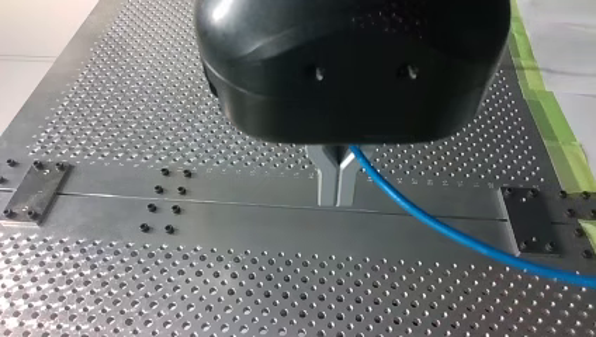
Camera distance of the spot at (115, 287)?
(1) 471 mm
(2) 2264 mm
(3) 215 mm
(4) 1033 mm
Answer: 1
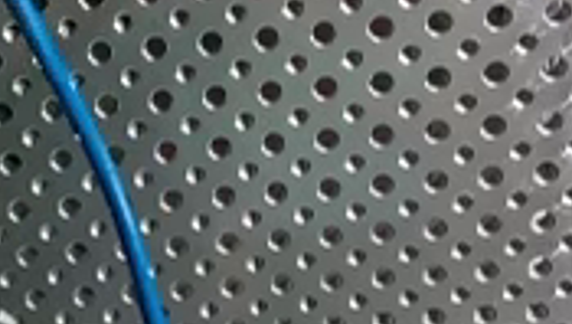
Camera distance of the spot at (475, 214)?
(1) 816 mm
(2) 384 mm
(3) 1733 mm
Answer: 2
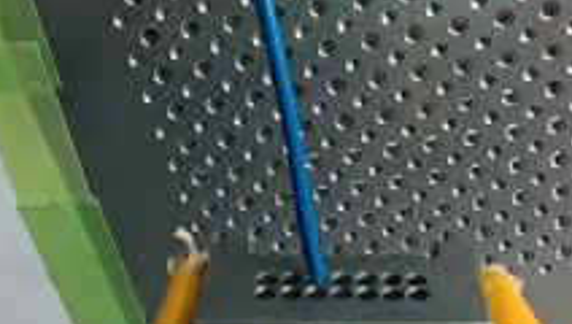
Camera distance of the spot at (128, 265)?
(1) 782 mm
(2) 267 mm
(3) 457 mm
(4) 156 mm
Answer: 3
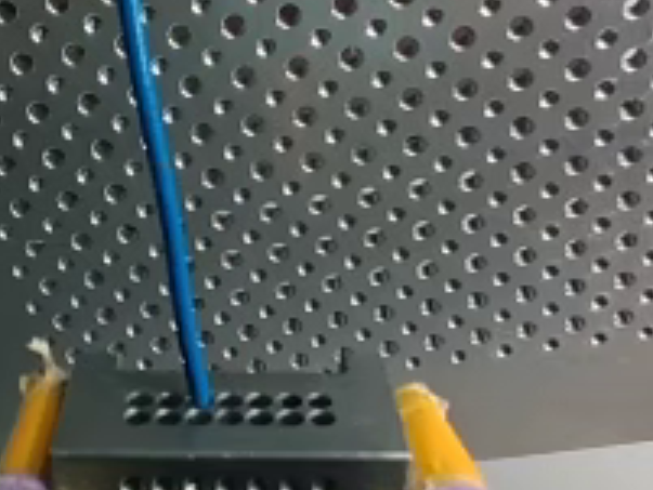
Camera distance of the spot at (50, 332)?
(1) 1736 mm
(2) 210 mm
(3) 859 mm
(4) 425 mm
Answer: 4
